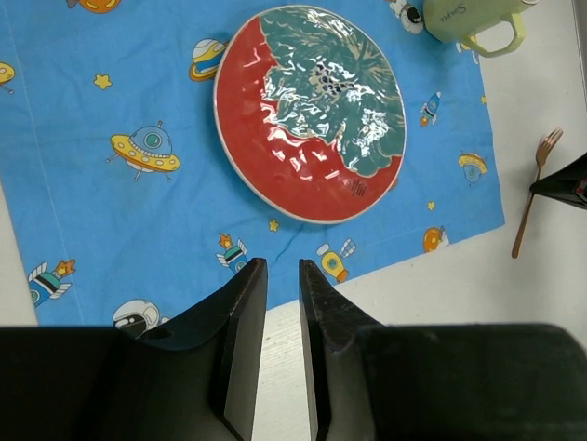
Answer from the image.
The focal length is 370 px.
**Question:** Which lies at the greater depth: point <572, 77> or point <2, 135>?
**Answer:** Point <572, 77> is the more distant one.

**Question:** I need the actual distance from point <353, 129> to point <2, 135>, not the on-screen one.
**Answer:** 30.9 cm

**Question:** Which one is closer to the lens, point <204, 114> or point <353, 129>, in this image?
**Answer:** Point <204, 114> is closest.

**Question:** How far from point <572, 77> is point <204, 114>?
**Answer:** Approximately 62.4 cm.

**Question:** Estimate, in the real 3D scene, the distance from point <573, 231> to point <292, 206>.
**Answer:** Somewhere around 52.5 cm.

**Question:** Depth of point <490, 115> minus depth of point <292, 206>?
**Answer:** Depth difference is 16.0 cm.

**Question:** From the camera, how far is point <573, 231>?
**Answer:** 59.2 cm.

